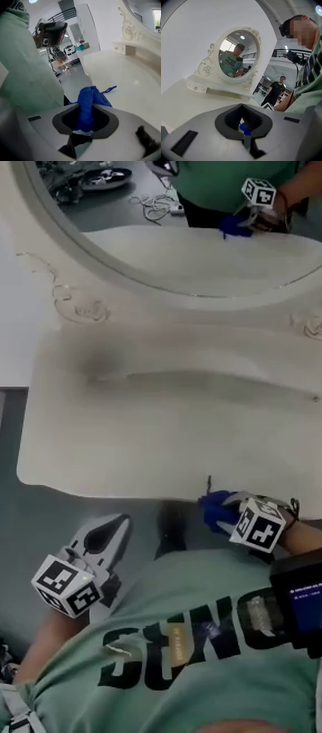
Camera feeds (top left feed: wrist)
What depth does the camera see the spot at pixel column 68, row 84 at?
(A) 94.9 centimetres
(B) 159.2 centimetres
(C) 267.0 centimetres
B

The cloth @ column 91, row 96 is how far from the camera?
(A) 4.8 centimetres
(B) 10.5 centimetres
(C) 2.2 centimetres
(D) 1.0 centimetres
B

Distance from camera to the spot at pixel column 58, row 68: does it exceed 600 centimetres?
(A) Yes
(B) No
B

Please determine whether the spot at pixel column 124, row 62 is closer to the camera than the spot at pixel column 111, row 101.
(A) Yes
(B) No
B

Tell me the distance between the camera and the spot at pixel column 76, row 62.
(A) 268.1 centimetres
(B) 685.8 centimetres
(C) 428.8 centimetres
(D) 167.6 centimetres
A

